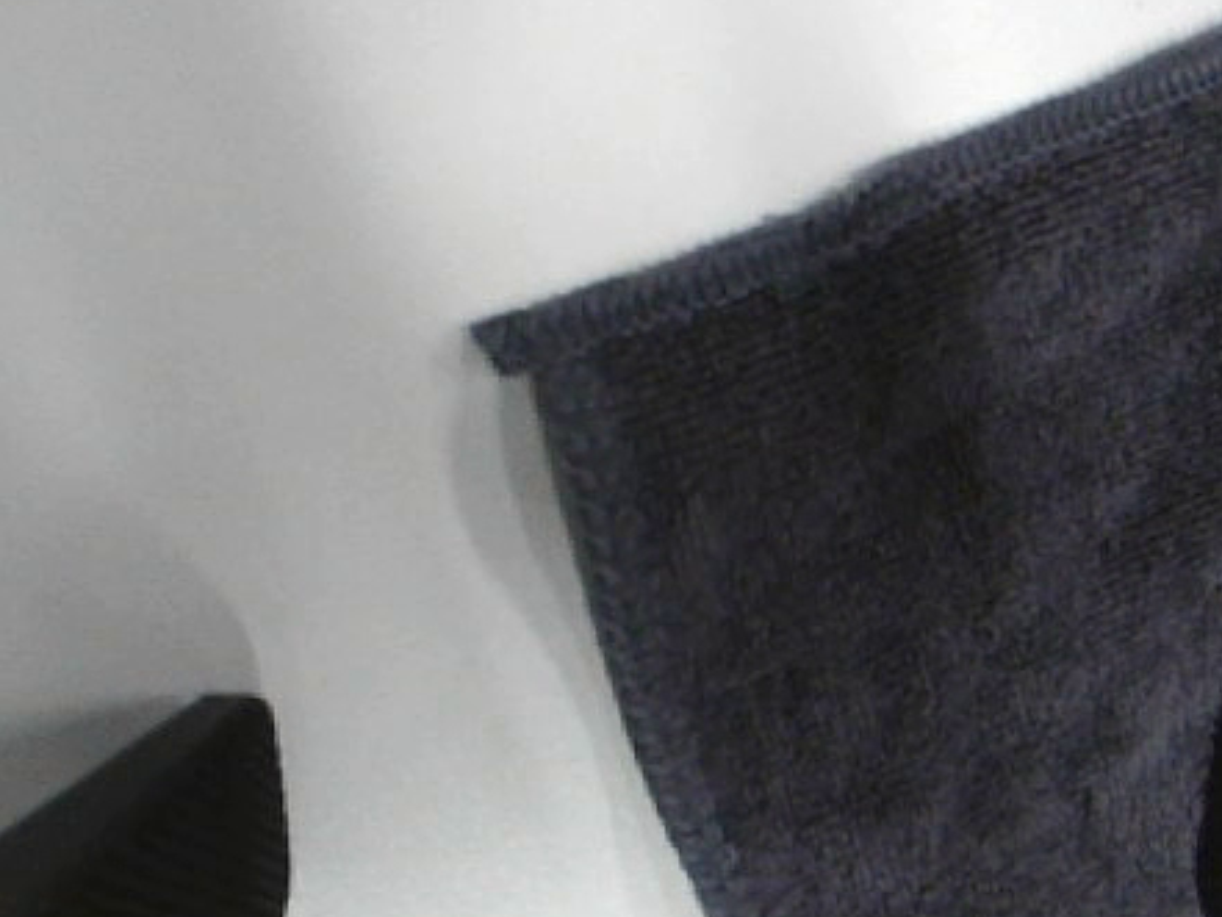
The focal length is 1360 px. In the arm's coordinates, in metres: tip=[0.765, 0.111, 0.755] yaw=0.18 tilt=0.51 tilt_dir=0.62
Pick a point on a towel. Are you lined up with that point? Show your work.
Towel: at (1206, 375)
Where the gripper would land: (645, 713)
Offset right in the picture ≈ 0.074 m
Offset up in the picture ≈ 0.032 m
Picture right, in the arm's axes = (cos(yaw), sin(yaw)) = (cos(0.18), sin(0.18)) = (0.984, 0.179)
Picture up, in the arm's axes = (-sin(yaw), cos(yaw)) = (-0.179, 0.984)
Move = offset right * picture right + offset up * picture up = 0.074 * (0.984, 0.179) + 0.032 * (-0.179, 0.984) = (0.067, 0.045) m
Target = tip + move = (0.765, 0.111) + (0.067, 0.045) = (0.832, 0.156) m
Distance to move = sqrt(0.067^2 + 0.045^2) = 0.081 m
Lined up (within 0.02 m)? 0.081 >= 0.02, so no
